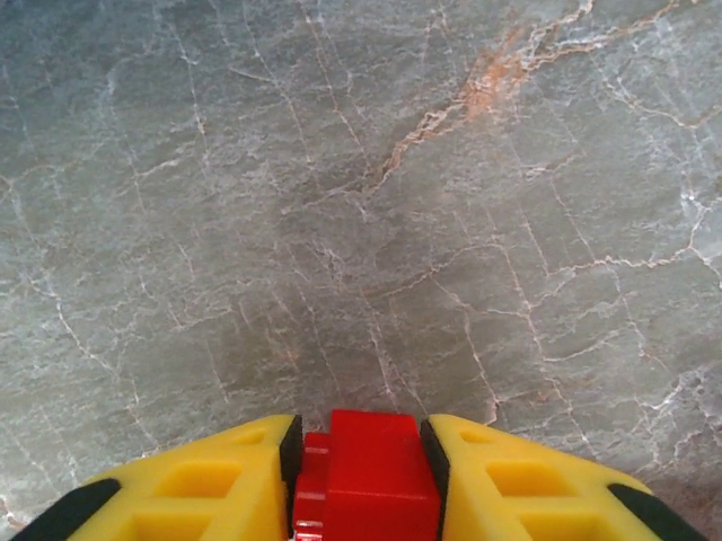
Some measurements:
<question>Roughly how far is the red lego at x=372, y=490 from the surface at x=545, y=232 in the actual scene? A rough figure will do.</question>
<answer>7 centimeters.</answer>
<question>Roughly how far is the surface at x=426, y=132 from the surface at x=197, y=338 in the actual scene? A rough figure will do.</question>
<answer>7 centimeters.</answer>
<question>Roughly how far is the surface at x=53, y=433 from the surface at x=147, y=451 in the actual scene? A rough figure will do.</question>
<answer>2 centimeters.</answer>
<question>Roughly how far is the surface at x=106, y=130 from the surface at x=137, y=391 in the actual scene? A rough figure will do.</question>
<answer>6 centimeters.</answer>
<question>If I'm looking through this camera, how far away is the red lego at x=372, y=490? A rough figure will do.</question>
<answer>7 centimeters.</answer>
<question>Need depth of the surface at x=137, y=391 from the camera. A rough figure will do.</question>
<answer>10 centimeters.</answer>
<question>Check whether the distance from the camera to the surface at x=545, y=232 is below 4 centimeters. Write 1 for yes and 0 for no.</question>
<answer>0</answer>
